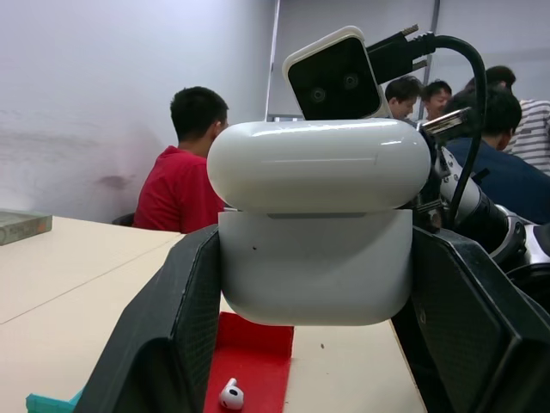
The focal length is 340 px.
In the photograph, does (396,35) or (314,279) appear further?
(396,35)

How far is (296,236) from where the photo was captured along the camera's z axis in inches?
3.43

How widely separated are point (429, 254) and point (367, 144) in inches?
1.24

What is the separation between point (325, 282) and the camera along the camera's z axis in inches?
3.38

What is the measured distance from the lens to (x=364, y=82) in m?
0.176

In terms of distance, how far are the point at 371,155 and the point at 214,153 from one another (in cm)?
3.6

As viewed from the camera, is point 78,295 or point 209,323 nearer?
point 209,323

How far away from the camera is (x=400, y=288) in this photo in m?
0.085

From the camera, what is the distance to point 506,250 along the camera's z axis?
11.62 inches

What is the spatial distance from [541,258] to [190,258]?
34.5 cm

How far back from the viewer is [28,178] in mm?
902

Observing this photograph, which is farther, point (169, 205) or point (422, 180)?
point (169, 205)

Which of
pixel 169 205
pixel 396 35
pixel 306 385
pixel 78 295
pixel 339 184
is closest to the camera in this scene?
pixel 339 184

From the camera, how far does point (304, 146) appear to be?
7.5cm

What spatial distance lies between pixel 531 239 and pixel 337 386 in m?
0.226

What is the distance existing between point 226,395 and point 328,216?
212 mm

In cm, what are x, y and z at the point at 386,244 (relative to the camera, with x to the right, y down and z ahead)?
(2.9, 0.9, 8.5)

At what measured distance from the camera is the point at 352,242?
0.086m

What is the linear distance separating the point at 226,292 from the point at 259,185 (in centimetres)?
3.3

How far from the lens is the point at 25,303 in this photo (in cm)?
39.8

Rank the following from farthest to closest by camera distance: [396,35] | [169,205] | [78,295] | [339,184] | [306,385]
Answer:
[169,205]
[78,295]
[306,385]
[396,35]
[339,184]

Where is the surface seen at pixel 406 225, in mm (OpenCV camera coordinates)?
(35, 4, 87)

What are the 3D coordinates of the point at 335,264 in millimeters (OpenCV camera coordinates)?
(16, 14, 86)
